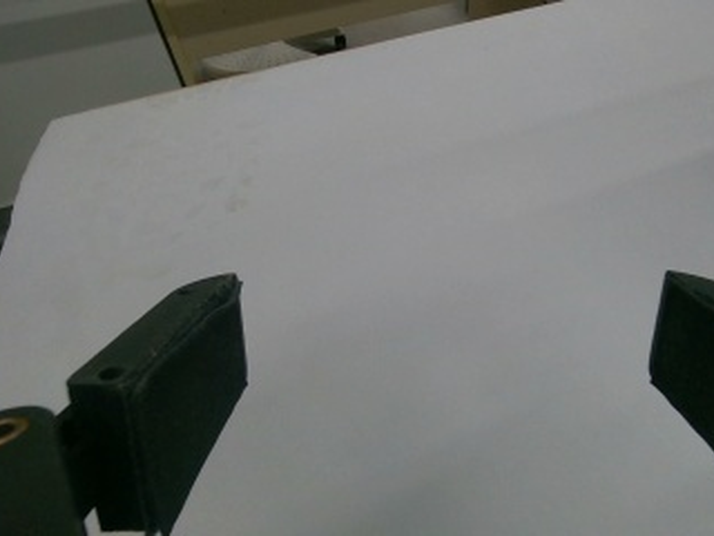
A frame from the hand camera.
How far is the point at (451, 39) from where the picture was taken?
402 millimeters.

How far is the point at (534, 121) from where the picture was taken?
288 millimeters.

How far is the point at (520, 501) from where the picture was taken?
138 millimeters.

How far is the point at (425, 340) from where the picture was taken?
185 millimeters.

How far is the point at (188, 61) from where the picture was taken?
1305 millimeters.

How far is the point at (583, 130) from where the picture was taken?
273 millimeters.

